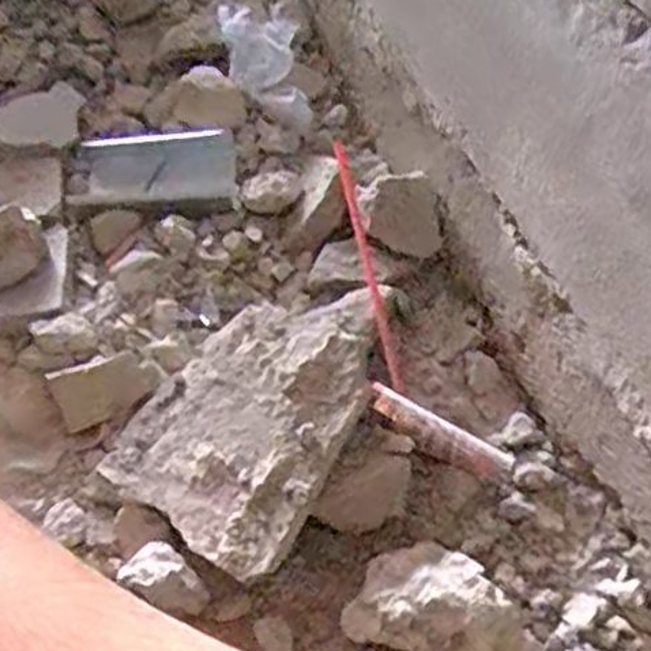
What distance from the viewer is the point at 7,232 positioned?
0.726 m

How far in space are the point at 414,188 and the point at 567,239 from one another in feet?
0.620

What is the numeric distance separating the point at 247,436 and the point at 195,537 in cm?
7.7

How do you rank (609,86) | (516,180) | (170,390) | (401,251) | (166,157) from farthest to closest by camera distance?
(166,157) → (401,251) → (170,390) → (516,180) → (609,86)

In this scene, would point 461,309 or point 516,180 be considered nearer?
point 516,180

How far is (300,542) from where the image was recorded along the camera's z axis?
1.930 feet

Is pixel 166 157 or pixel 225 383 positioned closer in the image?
pixel 225 383

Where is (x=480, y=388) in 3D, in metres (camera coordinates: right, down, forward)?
(0.125, 0.051, 0.702)

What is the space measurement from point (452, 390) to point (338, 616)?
20.5 cm

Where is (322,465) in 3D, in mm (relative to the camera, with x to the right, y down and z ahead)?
(-2, 97, 605)

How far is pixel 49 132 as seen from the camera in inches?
36.84

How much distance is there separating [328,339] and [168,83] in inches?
14.64

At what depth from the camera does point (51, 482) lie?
65.9cm

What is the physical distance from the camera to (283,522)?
0.585m

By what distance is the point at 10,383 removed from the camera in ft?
2.270

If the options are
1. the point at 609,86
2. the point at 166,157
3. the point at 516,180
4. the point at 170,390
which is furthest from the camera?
the point at 166,157

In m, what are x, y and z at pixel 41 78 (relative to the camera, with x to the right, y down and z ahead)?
(-0.302, -0.263, 0.916)

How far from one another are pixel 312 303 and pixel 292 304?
0.068 feet

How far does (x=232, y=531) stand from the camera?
585 mm

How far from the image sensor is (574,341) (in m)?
0.586

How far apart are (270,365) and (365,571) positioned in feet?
0.529

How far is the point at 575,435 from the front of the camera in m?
0.636

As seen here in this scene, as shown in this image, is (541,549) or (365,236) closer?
(541,549)
